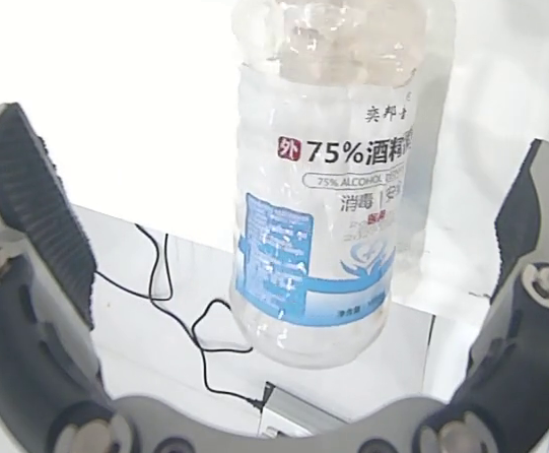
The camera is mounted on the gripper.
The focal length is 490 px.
The camera's distance to pixel (434, 250) comes out to 22 cm.
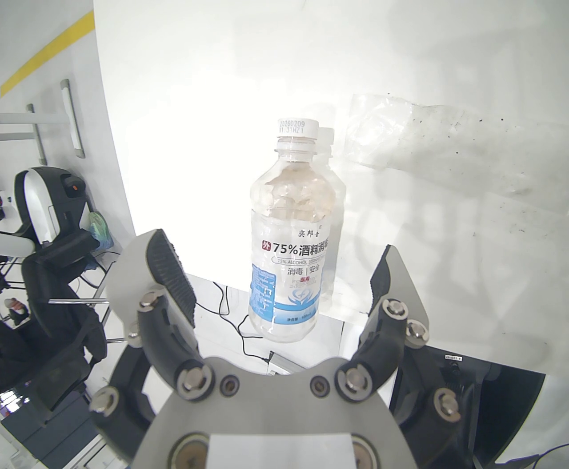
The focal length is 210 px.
The camera's distance to the alcohol disinfectant bottle near (292, 231) comes out to 15 cm.
